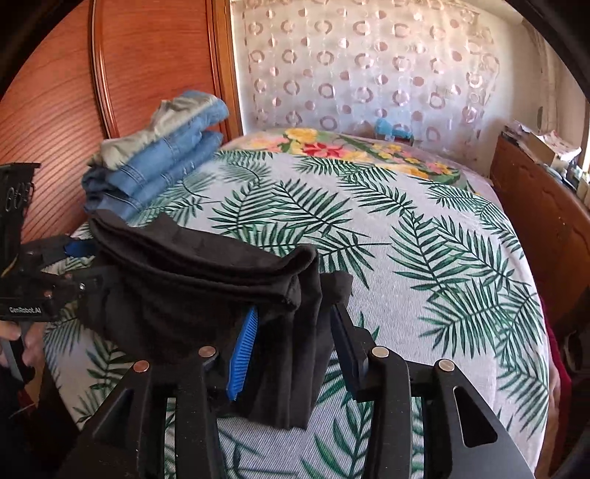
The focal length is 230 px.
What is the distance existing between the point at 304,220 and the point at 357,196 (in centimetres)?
7.8

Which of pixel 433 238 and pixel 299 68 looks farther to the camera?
pixel 299 68

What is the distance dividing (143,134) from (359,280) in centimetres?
33.6

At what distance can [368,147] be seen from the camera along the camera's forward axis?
1.094m

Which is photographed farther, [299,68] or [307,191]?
[299,68]

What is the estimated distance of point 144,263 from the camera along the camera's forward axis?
0.464 ft

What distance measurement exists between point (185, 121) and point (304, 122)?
1848mm

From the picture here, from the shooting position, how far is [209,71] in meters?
0.885

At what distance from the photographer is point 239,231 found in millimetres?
230

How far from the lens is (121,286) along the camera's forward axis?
0.473ft

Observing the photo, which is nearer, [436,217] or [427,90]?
[436,217]

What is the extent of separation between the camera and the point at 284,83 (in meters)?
1.629

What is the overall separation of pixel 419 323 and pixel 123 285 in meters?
0.228

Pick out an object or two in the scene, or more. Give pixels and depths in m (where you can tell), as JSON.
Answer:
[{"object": "bed", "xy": [443, 258], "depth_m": 0.186}, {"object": "pants", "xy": [207, 291]}, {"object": "wooden headboard", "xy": [73, 128]}]

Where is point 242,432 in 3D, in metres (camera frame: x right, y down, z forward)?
(-0.030, 0.105, 0.101)

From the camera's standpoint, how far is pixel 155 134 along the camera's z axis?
25.5 centimetres

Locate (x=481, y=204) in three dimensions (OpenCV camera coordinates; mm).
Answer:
(276, -70, 252)

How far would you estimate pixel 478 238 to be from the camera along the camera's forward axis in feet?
0.663
